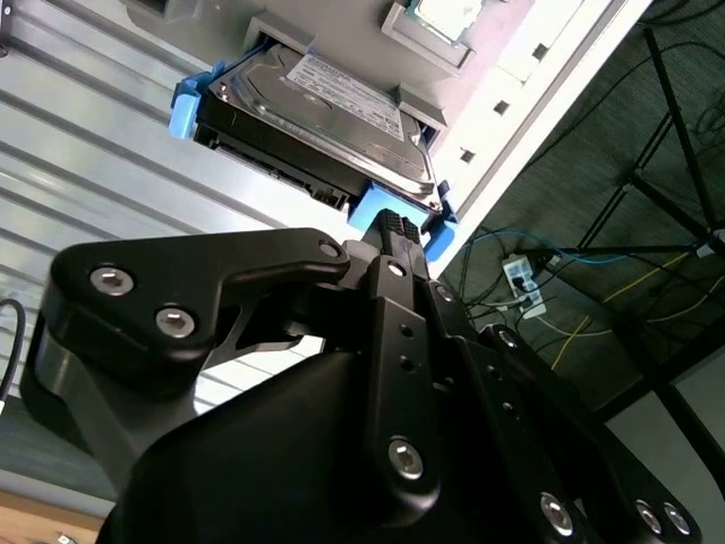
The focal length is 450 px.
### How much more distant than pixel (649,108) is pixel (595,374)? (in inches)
19.6 in.

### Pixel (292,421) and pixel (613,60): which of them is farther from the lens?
Pixel (613,60).

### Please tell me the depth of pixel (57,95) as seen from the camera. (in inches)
12.1 in.

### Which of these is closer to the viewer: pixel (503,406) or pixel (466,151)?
Pixel (503,406).

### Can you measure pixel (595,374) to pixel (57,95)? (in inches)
68.1 in.

